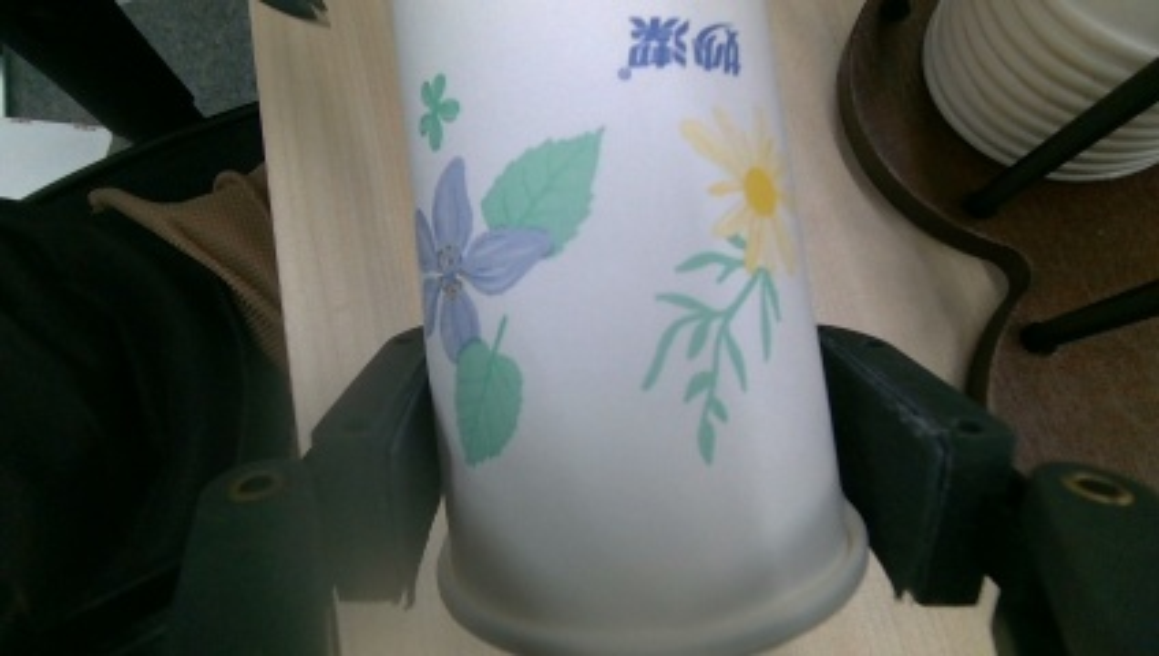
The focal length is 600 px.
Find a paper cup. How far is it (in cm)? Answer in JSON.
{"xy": [657, 537], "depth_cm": 5.8}
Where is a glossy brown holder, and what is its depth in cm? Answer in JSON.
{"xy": [1067, 239], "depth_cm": 15.2}
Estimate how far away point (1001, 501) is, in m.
0.064
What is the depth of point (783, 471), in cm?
6.2
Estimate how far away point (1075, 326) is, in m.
0.132
